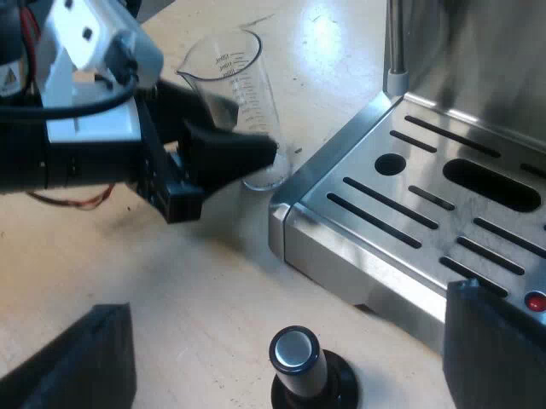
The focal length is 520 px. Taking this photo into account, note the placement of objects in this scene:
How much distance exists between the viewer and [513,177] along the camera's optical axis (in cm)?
29.8

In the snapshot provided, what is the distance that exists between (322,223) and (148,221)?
16.8 centimetres

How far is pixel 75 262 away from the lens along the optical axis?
1.332ft

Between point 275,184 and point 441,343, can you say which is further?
point 275,184

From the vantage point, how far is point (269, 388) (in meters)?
0.311

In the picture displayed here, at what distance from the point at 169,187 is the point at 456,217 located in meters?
0.159

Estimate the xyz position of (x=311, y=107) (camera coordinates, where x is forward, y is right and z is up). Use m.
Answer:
(0.456, 0.027, 0.093)

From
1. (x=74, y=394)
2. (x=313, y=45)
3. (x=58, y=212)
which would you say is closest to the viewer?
(x=74, y=394)

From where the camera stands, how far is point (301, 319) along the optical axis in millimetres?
333

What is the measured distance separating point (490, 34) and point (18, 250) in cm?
37.8

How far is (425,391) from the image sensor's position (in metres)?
0.290

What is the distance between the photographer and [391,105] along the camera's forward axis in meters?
0.356

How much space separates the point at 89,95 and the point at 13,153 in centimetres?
5.2

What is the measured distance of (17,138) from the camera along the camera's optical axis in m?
0.276

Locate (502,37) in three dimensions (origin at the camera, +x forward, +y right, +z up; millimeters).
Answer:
(277, 116, 93)

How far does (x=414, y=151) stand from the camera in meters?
0.325

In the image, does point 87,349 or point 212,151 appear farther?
point 212,151
